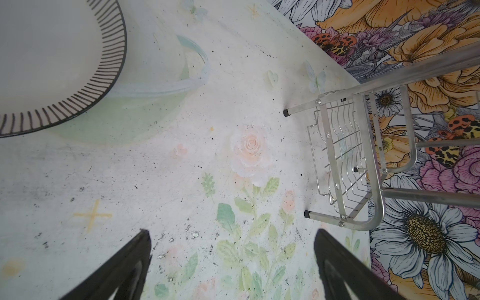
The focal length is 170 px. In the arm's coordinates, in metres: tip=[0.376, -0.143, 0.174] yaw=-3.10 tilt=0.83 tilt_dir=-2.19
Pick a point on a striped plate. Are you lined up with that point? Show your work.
Striped plate: pixel (51, 65)
Going straight down, the gripper lands at: (164, 202)
Gap right in the picture ≈ -0.121 m
Gap up in the picture ≈ 0.140 m
Picture right, in the arm's axes = (cos(yaw), sin(yaw)) = (cos(-3.10), sin(-3.10)) = (-0.999, -0.042)
Picture up, in the arm's axes = (-sin(yaw), cos(yaw)) = (0.042, -0.999)
Move = gap right * picture right + gap up * picture up = -0.121 * (-0.999, -0.042) + 0.140 * (0.042, -0.999) = (0.127, -0.135) m
New position = tip + move = (0.376, -0.143) + (0.127, -0.135) = (0.503, -0.278) m
Distance to move = sqrt(0.127^2 + (-0.135)^2) = 0.185 m
Lined up (within 0.02 m)? 0.185 >= 0.02, so no
